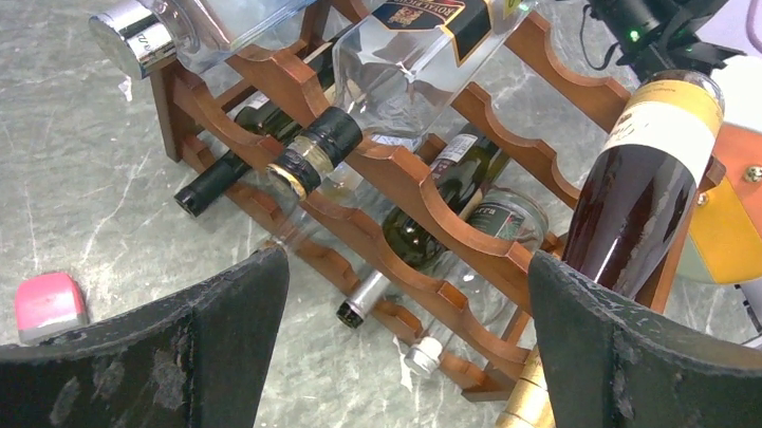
gap between jaw tips and the black cap at (347, 315) in centimeters? Return JSON. -> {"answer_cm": 32.9}
find the forward offset of the pale silver cap at (132, 37) from the fingertips along the gripper's axis
(in centimeters) Return JSON. -> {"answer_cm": 11.6}
Does the end effector need a leftward or rightward shift to align with the pale silver cap at (132, 37)? Return JSON. -> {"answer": "left"}
